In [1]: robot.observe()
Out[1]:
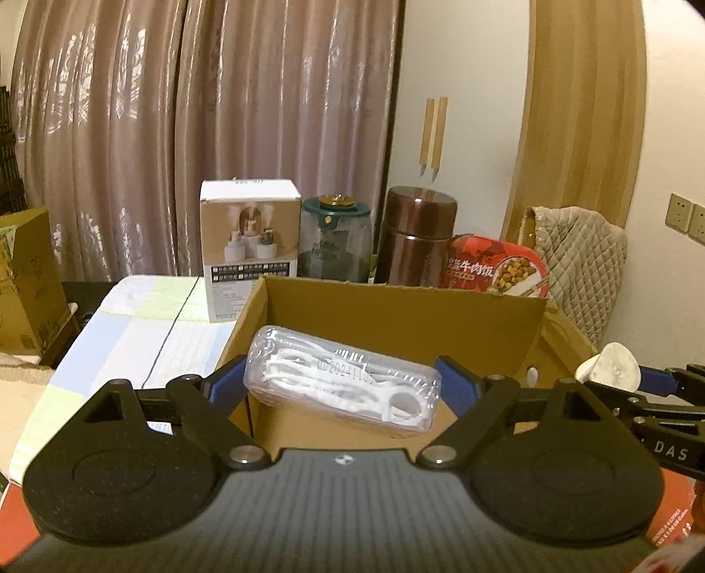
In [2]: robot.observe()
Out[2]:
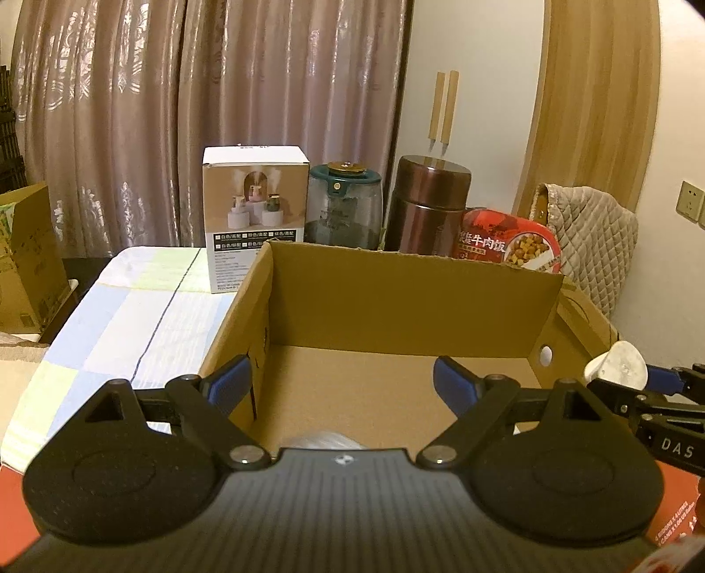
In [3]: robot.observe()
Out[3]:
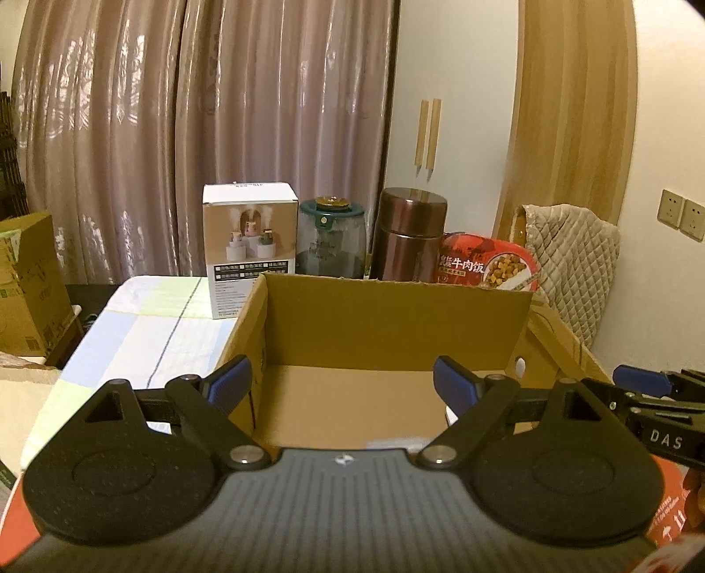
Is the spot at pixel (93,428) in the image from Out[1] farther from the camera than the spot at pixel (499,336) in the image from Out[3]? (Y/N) N
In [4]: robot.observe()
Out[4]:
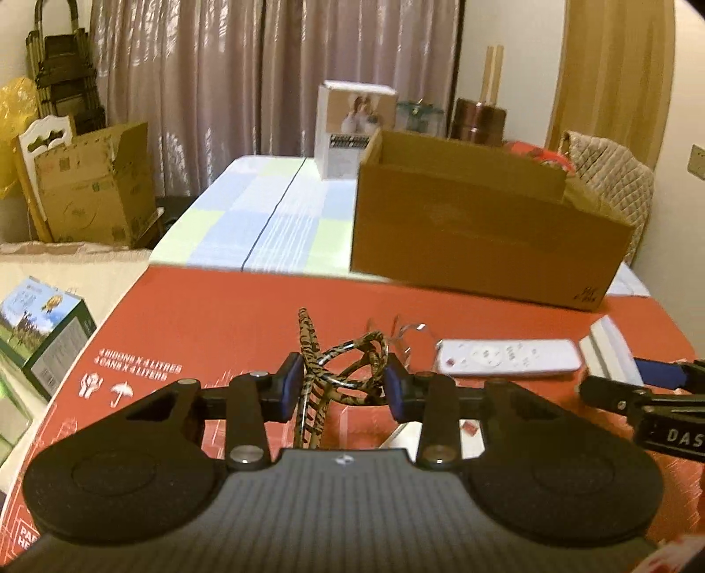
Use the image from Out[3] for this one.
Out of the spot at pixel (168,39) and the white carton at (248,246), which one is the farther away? spot at pixel (168,39)
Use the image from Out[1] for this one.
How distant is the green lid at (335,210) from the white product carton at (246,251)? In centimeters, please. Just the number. 13.6
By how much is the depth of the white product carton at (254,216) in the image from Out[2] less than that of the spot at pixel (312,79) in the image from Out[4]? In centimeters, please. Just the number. 88.0
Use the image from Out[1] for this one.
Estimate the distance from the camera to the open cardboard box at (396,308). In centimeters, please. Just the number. 33.7
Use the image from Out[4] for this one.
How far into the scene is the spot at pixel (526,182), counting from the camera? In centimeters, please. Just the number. 45.9
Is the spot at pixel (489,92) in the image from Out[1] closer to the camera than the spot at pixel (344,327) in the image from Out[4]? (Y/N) N
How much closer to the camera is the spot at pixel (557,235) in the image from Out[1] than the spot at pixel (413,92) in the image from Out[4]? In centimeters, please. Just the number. 74.8
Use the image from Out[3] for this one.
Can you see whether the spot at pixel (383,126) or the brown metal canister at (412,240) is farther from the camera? spot at pixel (383,126)
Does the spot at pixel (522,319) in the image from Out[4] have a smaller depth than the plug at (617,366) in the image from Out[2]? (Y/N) N
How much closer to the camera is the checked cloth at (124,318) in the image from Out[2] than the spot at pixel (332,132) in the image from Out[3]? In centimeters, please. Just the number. 88.2
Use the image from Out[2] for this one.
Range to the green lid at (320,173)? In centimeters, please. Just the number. 42.8
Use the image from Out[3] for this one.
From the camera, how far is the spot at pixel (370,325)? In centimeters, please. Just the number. 37.6
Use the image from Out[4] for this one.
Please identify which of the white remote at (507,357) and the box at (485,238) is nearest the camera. white remote
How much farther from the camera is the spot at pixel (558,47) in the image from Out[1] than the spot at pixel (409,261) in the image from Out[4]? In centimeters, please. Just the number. 9.4
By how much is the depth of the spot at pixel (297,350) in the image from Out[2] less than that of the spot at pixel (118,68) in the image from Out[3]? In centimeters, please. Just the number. 55.5
